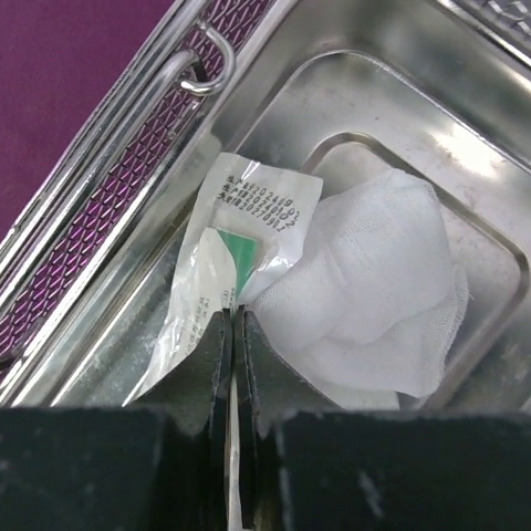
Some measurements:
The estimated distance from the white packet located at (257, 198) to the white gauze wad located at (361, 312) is 5.2 cm.
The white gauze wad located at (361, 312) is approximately 6.4 cm in width.
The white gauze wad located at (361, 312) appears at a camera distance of 16.2 cm.
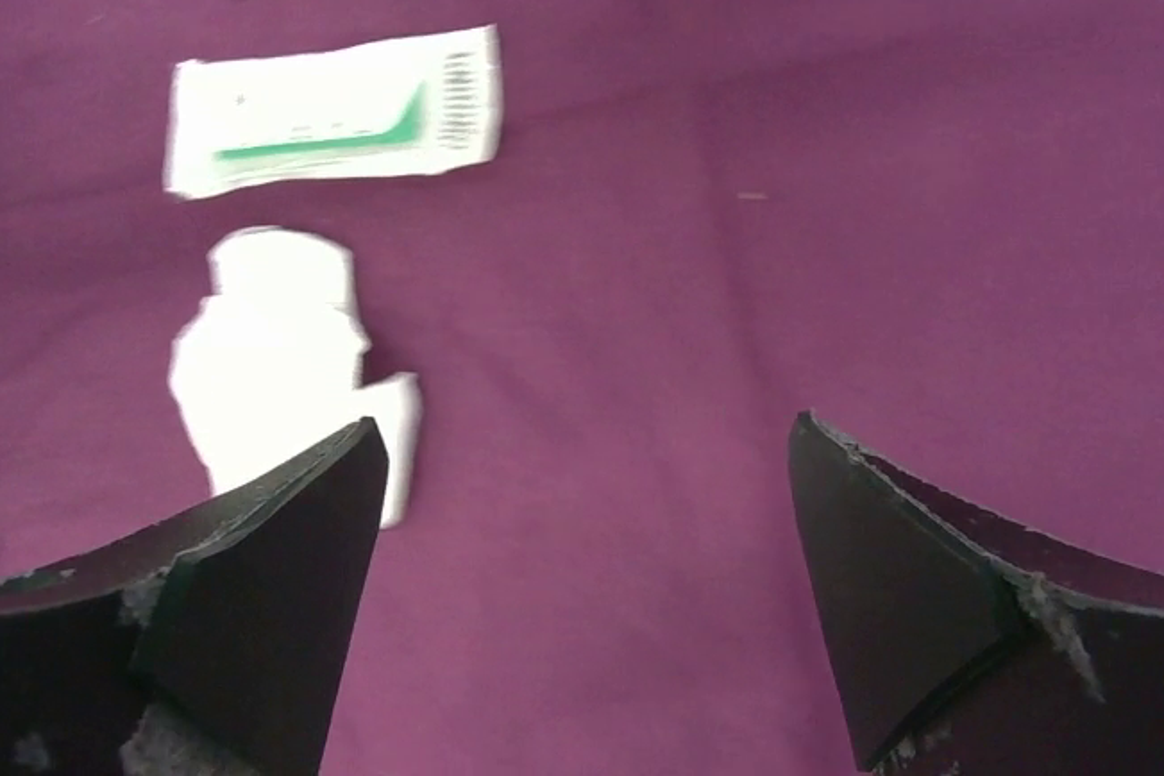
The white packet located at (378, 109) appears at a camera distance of 29.4 cm.
